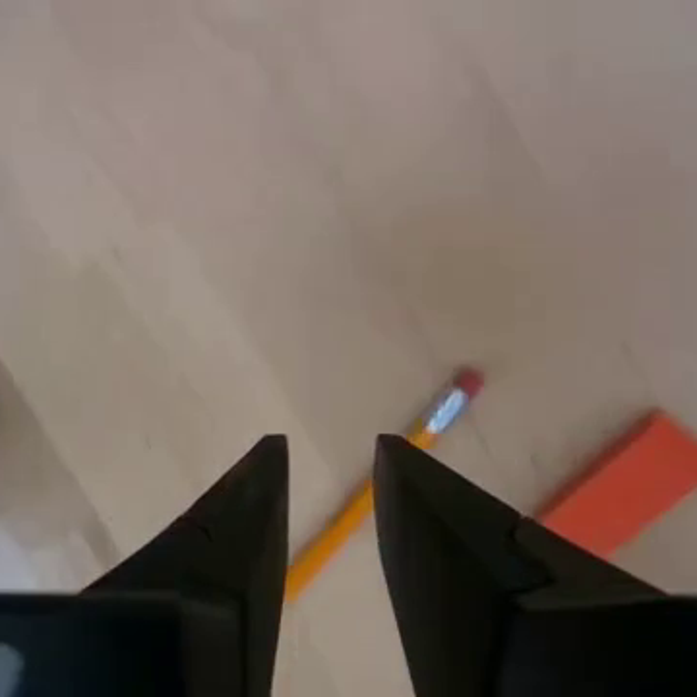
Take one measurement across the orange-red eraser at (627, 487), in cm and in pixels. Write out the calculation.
Physical span ≈ 2.1 cm
Edges: (601, 458), (653, 517)
Span in the image = √((653 − 601)² + (517 − 458)²) = 79 px
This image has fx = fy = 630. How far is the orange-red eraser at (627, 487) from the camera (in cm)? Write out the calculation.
Depth = focal length × physical span / span in the image = 630 × 2.1 / 79 = 16.7 cm
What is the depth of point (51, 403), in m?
0.23
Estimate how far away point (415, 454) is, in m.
0.09
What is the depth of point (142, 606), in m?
0.03
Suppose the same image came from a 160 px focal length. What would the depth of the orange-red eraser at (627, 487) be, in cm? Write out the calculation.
Depth = focal length × physical span / span in the image = 160 × 2.1 / 79 = 4.3 cm
